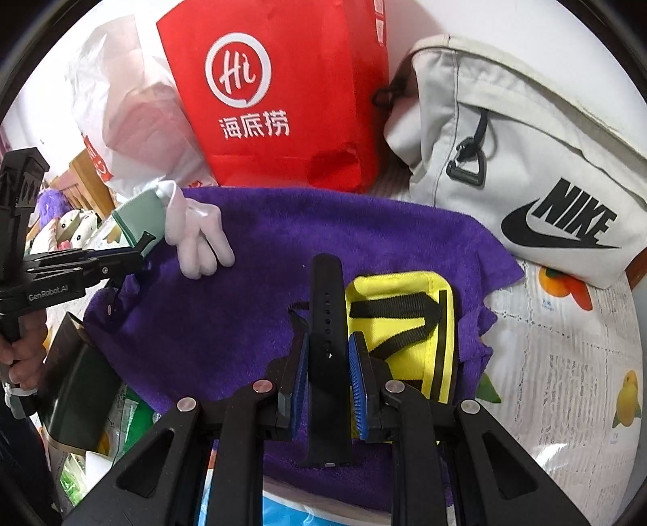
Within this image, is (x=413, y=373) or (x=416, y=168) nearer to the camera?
(x=413, y=373)

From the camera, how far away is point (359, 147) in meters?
0.210

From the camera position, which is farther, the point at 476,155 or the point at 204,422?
the point at 476,155

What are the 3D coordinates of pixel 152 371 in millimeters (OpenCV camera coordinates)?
(-147, 80, 158)

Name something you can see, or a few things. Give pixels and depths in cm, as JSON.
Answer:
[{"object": "pale Nike pouch", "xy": [526, 162], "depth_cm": 12.9}, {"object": "yellow pouch", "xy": [404, 324], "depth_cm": 13.9}]

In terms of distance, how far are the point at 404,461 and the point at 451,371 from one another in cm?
7.9

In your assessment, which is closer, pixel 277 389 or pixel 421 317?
pixel 277 389

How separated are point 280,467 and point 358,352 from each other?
0.075 metres

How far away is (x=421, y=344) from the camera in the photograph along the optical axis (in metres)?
0.127

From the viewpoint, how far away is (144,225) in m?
0.210

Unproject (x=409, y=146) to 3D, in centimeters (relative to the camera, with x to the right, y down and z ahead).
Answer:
(7.5, -12.0, 20.1)

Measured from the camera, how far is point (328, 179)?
241 millimetres

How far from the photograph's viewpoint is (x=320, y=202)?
21.7 cm

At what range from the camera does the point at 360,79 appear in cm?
16.1

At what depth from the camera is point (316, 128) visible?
19.9 centimetres

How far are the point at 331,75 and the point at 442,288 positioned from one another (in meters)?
0.182

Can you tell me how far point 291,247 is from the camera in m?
0.222
